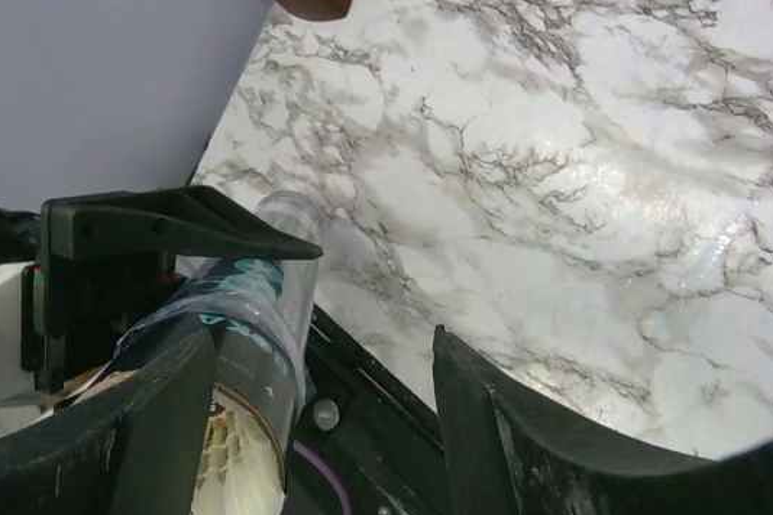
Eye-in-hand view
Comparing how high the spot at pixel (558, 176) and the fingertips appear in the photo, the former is higher.
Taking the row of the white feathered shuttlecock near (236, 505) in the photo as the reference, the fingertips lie above it.
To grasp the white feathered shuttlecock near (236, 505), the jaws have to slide left.
